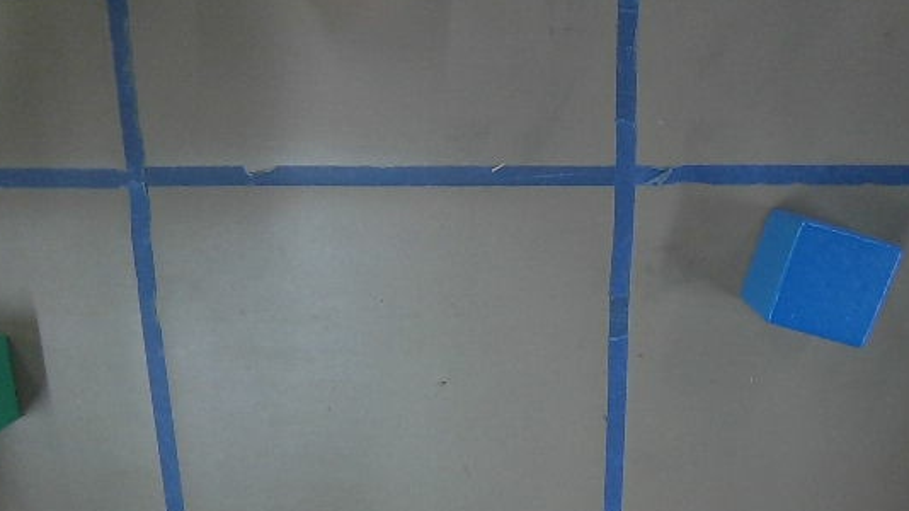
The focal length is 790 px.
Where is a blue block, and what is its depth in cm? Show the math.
Location: (819, 276)
Opposite edges: (754, 258), (884, 300)
Size in the image = √((884 - 754)² + (300 - 258)²) = 137 px
Real size ≈ 6.3 cm
Depth = focal length × real size / size in the image = 790 × 6.3 / 137 = 36.3 cm
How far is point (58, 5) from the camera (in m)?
0.375
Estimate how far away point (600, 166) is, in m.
0.394
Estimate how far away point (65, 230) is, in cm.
40.4
